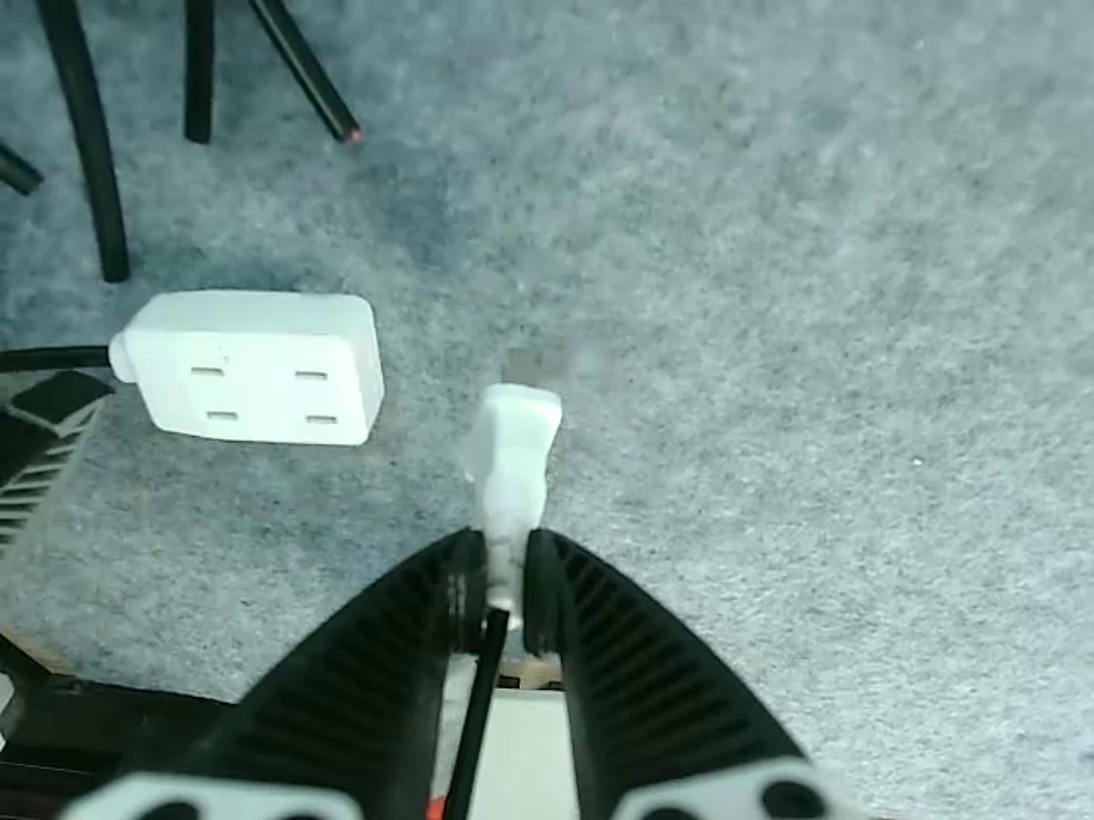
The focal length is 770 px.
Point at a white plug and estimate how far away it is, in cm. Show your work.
Location: (236, 366)
Edges: (109, 360), (379, 371)
Span in pixels = sqrt((379 - 109)**2 + (371 - 360)**2) = 270 px
Physical span ~ 5.6 cm
Depth = focal length * physical span / span in pixels = 770 * 5.6 / 270 = 16.0 cm
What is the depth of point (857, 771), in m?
0.29
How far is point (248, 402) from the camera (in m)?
0.17
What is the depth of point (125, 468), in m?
0.20
